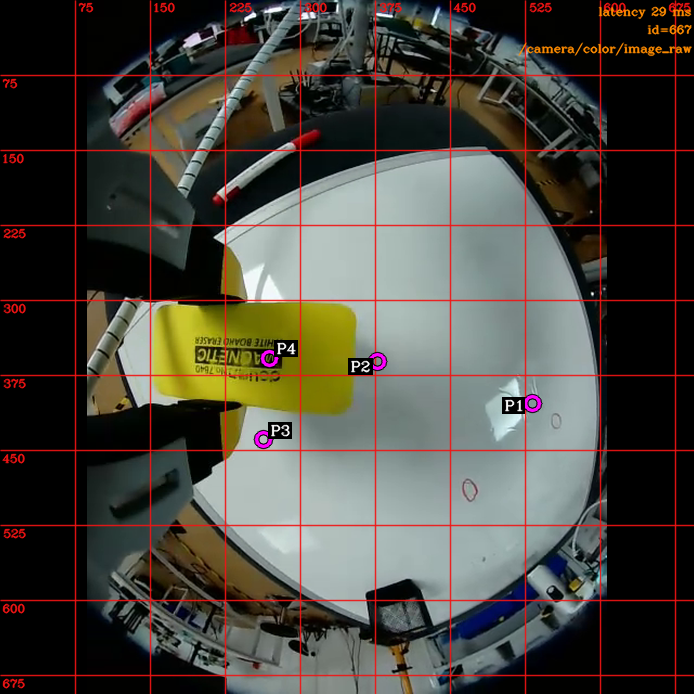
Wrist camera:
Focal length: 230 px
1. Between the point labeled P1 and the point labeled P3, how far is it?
29.1 cm
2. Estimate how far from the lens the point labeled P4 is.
9.4 cm
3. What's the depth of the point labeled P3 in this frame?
18.0 cm
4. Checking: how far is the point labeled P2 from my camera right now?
18.3 cm
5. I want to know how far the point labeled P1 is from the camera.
19.1 cm
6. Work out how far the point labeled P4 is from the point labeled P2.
10.7 cm
